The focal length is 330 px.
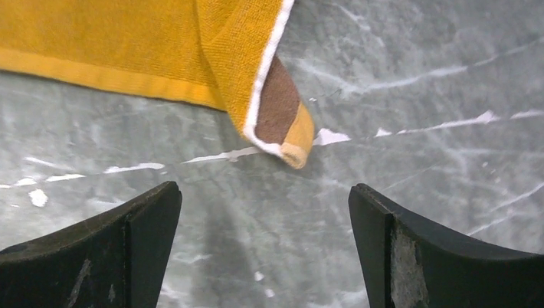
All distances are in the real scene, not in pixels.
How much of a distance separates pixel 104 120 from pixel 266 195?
10.1 centimetres

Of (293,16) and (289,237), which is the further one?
(293,16)

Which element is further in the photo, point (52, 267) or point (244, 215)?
point (244, 215)

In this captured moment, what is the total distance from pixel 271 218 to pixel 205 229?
37mm

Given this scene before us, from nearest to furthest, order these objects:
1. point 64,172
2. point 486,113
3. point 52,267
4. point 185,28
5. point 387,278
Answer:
point 52,267
point 387,278
point 64,172
point 185,28
point 486,113

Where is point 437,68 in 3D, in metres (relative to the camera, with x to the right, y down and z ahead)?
(0.119, -0.061, 0.235)

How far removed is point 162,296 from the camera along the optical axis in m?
0.170

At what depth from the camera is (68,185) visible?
6.93 inches

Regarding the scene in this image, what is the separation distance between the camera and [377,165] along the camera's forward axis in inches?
8.20

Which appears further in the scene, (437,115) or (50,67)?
(437,115)

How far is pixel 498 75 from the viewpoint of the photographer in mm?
243

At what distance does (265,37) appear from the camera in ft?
0.600

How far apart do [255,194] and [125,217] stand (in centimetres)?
9.7

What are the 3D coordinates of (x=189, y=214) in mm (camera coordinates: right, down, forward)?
(-45, 33, 182)

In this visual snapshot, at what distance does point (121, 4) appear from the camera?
0.666 ft

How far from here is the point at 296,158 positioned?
0.564 ft

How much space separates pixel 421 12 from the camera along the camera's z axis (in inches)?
9.67

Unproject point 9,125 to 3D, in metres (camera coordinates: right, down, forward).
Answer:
(-0.141, -0.015, 0.178)

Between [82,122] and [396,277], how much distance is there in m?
0.177

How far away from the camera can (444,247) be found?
72 millimetres

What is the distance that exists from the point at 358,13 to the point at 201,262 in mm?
196

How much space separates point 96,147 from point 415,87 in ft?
0.674

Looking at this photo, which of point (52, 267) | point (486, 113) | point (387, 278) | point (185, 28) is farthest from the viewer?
point (486, 113)
